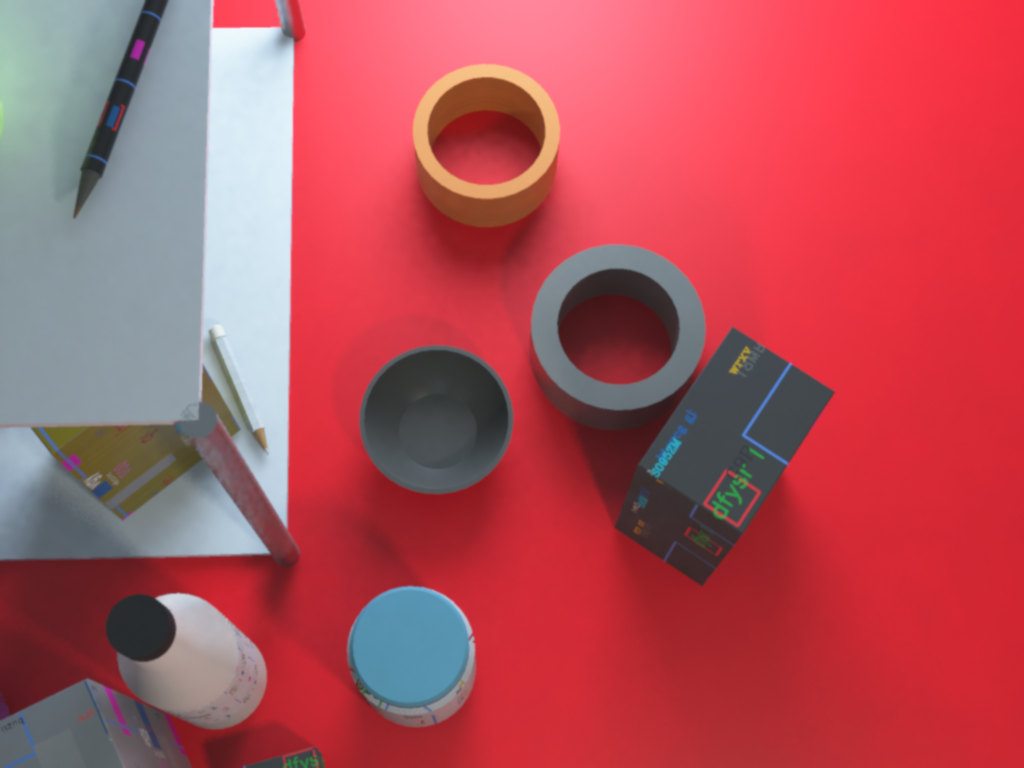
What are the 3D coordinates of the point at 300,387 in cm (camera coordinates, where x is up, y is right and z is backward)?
(-0.2, -13.5, -103.0)

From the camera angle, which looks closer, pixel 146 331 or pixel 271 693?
pixel 146 331

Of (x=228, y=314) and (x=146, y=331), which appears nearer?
(x=146, y=331)

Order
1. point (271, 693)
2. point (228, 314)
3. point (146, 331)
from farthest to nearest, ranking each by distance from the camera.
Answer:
1. point (228, 314)
2. point (271, 693)
3. point (146, 331)

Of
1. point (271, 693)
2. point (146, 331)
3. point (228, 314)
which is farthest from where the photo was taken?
point (228, 314)

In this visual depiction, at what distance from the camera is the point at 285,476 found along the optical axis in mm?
1007

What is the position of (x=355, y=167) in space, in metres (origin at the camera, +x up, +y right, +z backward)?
(0.145, -0.105, -1.074)

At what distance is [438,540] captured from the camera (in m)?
1.003

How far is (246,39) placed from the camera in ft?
3.587

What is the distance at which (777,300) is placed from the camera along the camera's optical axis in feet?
3.449

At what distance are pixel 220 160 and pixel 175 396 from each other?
40.4cm

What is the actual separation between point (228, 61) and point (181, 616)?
0.438 metres

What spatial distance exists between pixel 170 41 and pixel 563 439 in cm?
38.8

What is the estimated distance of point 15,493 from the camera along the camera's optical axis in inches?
39.44

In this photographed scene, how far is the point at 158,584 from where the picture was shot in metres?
0.993

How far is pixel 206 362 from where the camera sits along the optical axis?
102.8cm

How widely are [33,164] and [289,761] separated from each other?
0.382 m

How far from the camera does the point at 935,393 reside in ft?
3.394

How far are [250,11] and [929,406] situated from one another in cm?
52.8

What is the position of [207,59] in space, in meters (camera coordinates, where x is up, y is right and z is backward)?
(0.150, -0.141, -0.743)

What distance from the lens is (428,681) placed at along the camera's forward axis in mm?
870

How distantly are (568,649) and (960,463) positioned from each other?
27.7 cm
